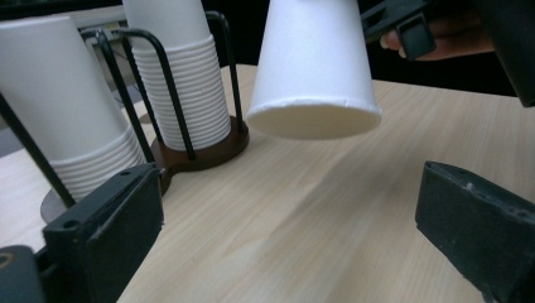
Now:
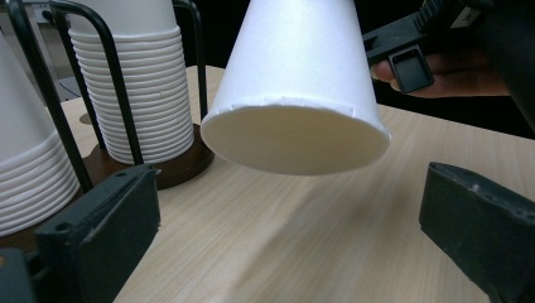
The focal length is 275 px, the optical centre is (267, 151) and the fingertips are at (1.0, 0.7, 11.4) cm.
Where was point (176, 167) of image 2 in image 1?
[216, 151]
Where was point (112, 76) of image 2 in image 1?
[166, 81]
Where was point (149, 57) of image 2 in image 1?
[192, 63]
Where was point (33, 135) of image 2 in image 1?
[114, 129]
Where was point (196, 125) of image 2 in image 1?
[232, 117]
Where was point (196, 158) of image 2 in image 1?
[233, 142]
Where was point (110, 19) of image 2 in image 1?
[161, 36]
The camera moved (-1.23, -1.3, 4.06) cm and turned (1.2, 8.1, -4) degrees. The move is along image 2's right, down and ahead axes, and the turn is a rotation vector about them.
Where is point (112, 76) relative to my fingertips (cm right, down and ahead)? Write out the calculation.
Same point in image 1: (166, 81)
Lens distortion: small, but the shift is too small to rely on once the turn is undone
Depth ≈ 16.6 cm
Right of the camera = (x - centre x) * depth / focal length = (112 - 267) * 16.6 / 275 = -9.4 cm
Down from the camera = (y - centre y) * depth / focal length = (76 - 151) * 16.6 / 275 = -4.5 cm
Offset = (right, down, depth) - fingertips = (-9.4, -4.5, 16.6) - (1.0, 0.7, 11.4) = (-10.4, -5.2, 5.2) cm
Between the fingers? no
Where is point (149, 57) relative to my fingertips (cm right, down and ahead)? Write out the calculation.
Same point in image 1: (192, 63)
Lens distortion: small
Without the rotation = (192, 63) rotated by (-1.2, -8.1, 4) degrees = (156, 59)
Parallax in x = 156 - 149 = 7 px, too small to triangulate
Depth ≈ 18.6 cm
Right of the camera = (x - centre x) * depth / focal length = (149 - 267) * 18.6 / 275 = -8.0 cm
Down from the camera = (y - centre y) * depth / focal length = (57 - 151) * 18.6 / 275 = -6.4 cm
Offset = (right, down, depth) - fingertips = (-8.0, -6.4, 18.6) - (1.0, 0.7, 11.4) = (-9.0, -7.1, 7.2) cm
Between the fingers? no
